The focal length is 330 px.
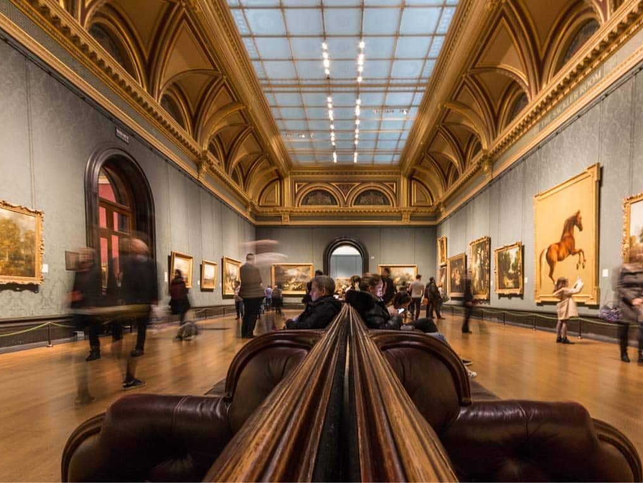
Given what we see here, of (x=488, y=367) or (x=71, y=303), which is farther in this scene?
(x=488, y=367)

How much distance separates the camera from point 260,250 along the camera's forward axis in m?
20.7

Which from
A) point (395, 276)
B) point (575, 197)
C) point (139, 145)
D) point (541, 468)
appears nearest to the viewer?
point (541, 468)

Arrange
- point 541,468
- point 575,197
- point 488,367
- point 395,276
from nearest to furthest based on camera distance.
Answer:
1. point 541,468
2. point 488,367
3. point 575,197
4. point 395,276

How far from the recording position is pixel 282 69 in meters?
12.1

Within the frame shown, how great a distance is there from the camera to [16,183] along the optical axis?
5743mm

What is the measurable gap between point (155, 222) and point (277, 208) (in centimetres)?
1159

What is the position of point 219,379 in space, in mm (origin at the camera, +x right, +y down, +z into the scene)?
(-1176, 1600, 3949)

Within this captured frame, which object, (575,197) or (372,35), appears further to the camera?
(372,35)

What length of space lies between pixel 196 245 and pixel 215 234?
2141 mm

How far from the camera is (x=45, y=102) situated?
249 inches

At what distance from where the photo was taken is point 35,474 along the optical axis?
6.49 feet

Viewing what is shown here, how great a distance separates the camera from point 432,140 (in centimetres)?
1601

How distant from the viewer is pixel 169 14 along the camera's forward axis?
8.53m

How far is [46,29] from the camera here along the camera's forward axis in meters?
6.23

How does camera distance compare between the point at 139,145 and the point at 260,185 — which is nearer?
the point at 139,145

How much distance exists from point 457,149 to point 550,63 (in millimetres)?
6854

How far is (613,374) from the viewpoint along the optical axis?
158 inches

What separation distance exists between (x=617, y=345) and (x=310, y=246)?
1663cm

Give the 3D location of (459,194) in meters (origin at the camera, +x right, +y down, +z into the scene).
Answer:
(7.00, -2.36, 16.55)

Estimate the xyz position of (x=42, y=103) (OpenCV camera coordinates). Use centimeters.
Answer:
(-502, -248, 626)

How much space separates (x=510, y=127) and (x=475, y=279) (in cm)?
637

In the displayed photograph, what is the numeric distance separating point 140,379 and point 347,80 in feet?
38.8
